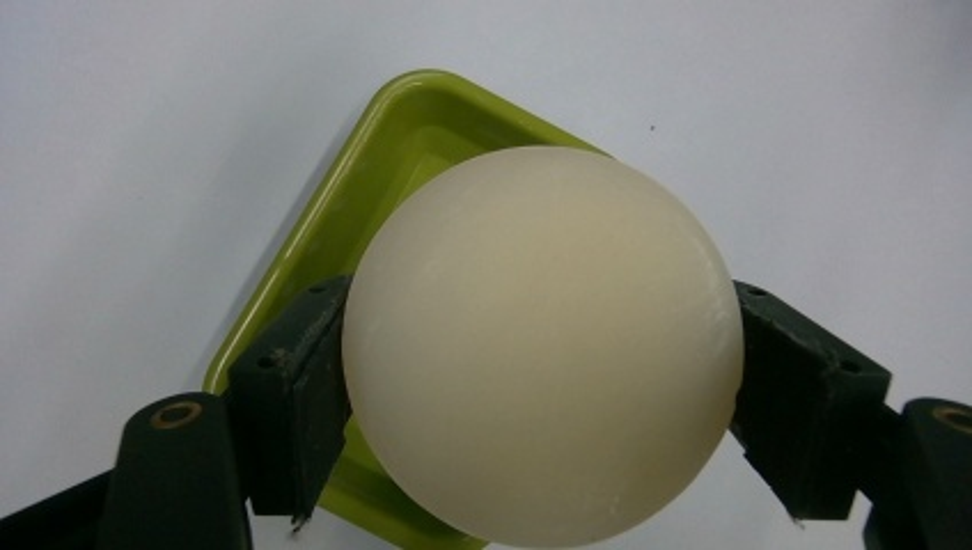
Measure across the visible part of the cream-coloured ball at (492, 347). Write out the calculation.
Actual size: about 6.3 cm
Endpoints: (345, 347), (741, 347)
Size in pixels = 741 - 345 = 396 px
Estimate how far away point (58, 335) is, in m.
0.164
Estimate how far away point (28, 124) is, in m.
0.173
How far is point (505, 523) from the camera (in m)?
0.076
